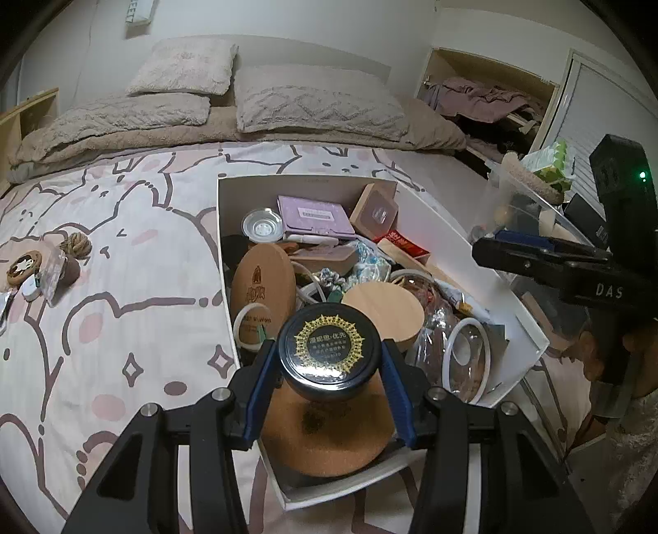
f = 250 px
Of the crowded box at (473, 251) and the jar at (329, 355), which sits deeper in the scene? crowded box
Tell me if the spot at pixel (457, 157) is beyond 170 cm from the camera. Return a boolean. false
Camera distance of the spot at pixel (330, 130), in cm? 76.3
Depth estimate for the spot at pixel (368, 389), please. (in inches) 6.0
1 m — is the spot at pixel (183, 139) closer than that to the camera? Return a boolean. true
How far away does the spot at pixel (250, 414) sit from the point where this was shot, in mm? 71
